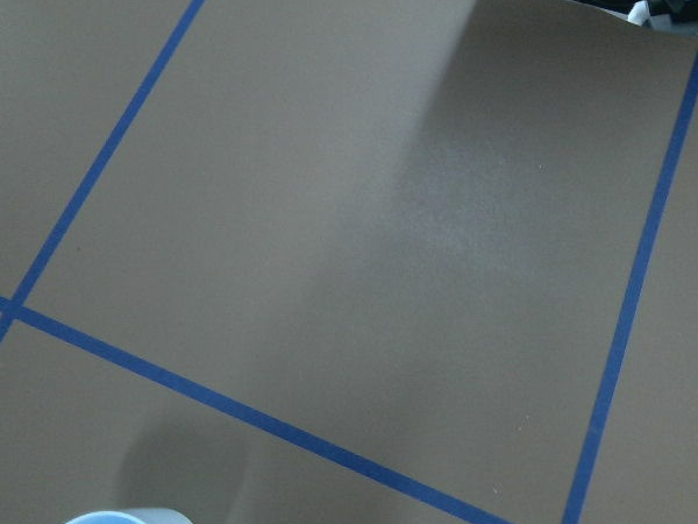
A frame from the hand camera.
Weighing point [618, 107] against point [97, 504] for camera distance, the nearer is point [97, 504].
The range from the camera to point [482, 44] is 43.4 centimetres.
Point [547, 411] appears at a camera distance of 35.6 centimetres.
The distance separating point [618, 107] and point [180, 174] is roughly 34.1 centimetres.
